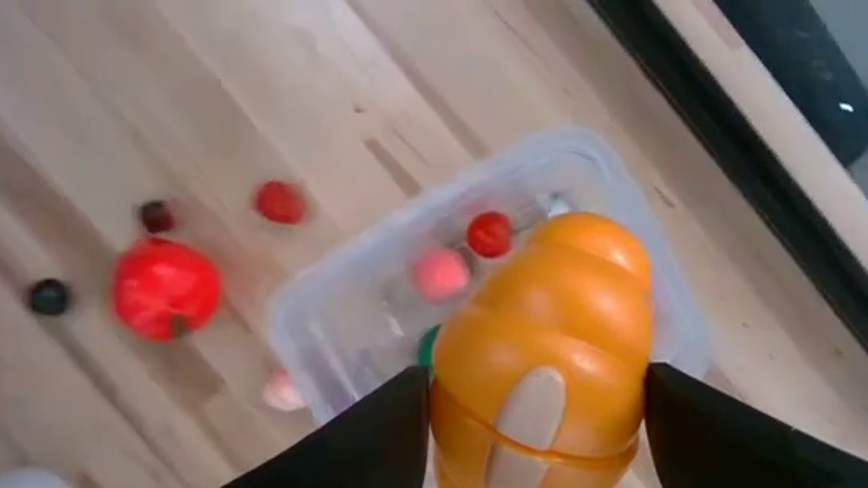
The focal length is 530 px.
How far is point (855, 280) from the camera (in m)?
0.256
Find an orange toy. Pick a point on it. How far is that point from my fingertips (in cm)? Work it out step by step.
Where the fingertips would meet: pixel (545, 385), depth ≈ 10.9 cm
Orange toy: pixel (542, 346), depth ≈ 8.9 cm
Ahead = object depth - fingertip depth = 8.9 - 10.9 = -2.0 cm
Right of the fingertips ≈ -0.2 cm
Down from the fingertips ≈ -1.0 cm
Total distance = √(ahead² + right² + down²) = √((-2.0)² + (-0.2)² + (-1.0)²) = 2.2 cm
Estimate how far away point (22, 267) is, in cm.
36.4
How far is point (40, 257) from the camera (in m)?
0.361
